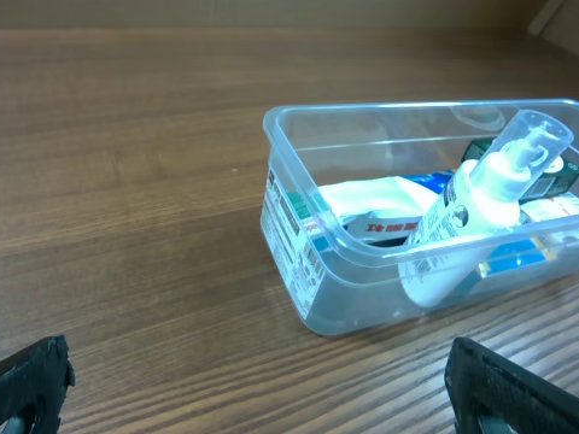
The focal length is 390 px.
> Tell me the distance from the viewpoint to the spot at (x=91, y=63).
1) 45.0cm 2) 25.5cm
1
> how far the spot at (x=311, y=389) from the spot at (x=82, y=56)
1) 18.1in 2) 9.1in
1
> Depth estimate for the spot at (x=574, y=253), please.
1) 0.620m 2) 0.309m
2
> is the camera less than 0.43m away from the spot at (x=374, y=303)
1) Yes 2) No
1
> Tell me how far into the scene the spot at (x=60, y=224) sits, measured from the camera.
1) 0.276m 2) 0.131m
1
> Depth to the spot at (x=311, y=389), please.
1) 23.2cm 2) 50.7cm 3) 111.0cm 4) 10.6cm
1
